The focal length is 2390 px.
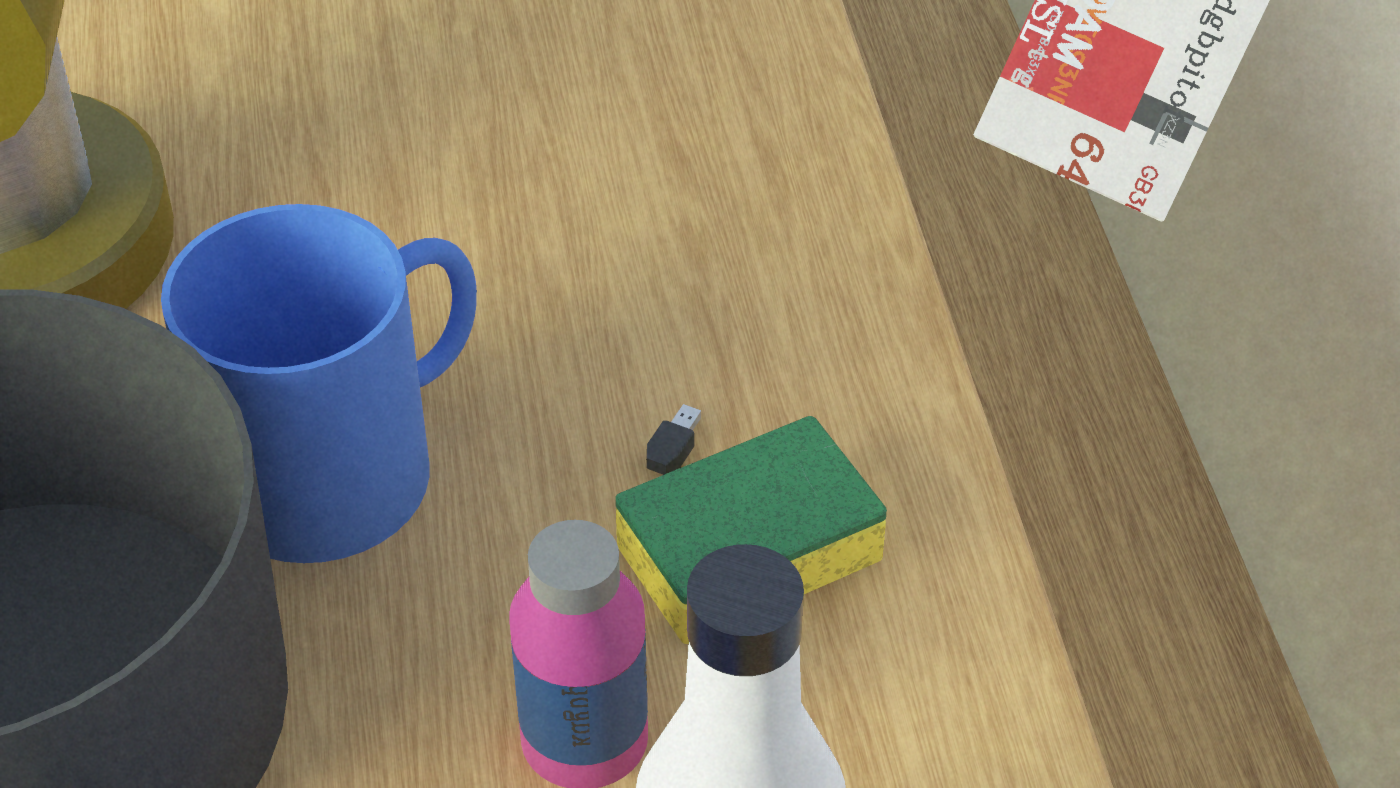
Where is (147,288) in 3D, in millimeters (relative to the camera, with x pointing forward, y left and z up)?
(1017, 235, 45)

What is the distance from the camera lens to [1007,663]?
881mm

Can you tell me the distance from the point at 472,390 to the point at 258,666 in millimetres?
194

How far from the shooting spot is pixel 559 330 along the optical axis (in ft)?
3.280

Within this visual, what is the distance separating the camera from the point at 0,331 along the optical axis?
86.3 centimetres

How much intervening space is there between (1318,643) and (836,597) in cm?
76.6

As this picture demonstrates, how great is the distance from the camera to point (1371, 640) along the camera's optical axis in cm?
148.4

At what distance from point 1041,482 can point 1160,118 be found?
2.778ft

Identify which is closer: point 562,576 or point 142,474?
point 562,576

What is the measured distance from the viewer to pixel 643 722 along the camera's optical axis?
2.756 feet

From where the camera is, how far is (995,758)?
2.797 feet

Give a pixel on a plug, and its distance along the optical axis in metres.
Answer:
[672, 441], 0.943 metres

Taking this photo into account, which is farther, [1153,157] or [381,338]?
[1153,157]

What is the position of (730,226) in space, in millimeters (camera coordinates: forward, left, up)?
(1044, -13, 73)

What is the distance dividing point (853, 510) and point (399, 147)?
0.311 metres

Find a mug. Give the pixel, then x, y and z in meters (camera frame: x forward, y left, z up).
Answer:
(341,405), at (0.858, 0.129, -0.004)

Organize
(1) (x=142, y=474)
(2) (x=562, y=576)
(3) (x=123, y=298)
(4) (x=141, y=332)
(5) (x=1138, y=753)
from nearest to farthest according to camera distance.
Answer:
1. (2) (x=562, y=576)
2. (4) (x=141, y=332)
3. (1) (x=142, y=474)
4. (3) (x=123, y=298)
5. (5) (x=1138, y=753)

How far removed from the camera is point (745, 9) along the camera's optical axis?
114.8cm

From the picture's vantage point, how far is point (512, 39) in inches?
44.60
